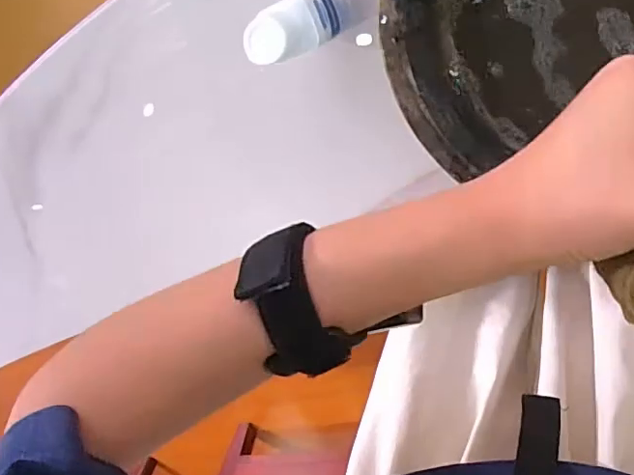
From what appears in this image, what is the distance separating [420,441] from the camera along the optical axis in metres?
0.472

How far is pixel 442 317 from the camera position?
586 mm

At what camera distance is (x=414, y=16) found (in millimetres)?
442

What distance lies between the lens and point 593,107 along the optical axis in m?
0.183

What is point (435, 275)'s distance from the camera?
0.202m

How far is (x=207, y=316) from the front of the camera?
0.722 feet
